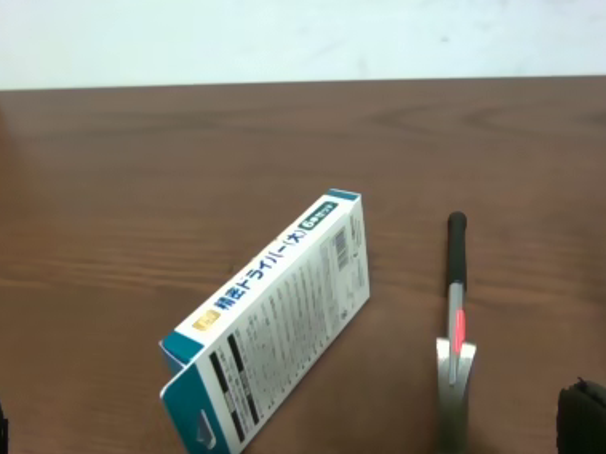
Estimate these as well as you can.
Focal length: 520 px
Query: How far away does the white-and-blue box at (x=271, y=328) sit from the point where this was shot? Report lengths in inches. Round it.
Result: Approximately 10 inches.
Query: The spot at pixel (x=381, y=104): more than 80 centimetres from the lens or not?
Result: no
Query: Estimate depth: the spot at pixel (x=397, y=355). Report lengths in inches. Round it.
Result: About 12 inches.
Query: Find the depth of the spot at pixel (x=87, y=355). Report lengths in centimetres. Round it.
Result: Roughly 31 centimetres from the viewpoint.
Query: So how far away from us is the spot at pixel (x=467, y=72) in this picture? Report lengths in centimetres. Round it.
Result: 58 centimetres or so.
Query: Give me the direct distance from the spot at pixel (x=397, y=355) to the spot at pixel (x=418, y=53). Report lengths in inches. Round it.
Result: I'd say 16 inches.
